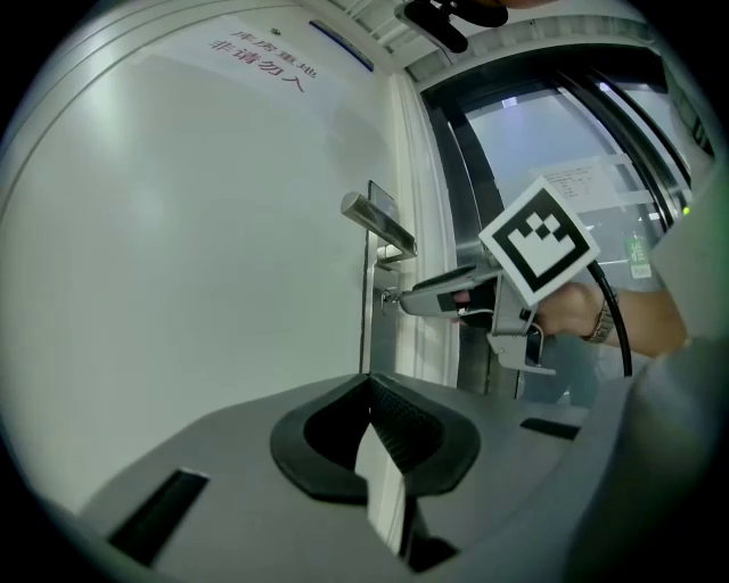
The real-world distance between the point at 516,385 and the point at 377,295 is approximately 603 millimeters.
The real-world distance between the point at 502,375 and the point at 330,251 is approximately 657 millimeters.
The real-world distance between the point at 521,305 and the point at 338,210 is approximately 219 millimeters.
Relative to the camera, the point at 521,305 sits at a depth of 101 millimeters.
Measured from the camera, the farther of the point at 330,251 and the point at 377,295 is the point at 377,295.
In terms of distance to the camera, between the point at 338,210 and the point at 516,385 the larger belongs to the point at 516,385.
The camera is separated from the point at 368,224 by 159 millimeters.
In camera coordinates, the point at 502,375 has a depth of 458 millimeters.
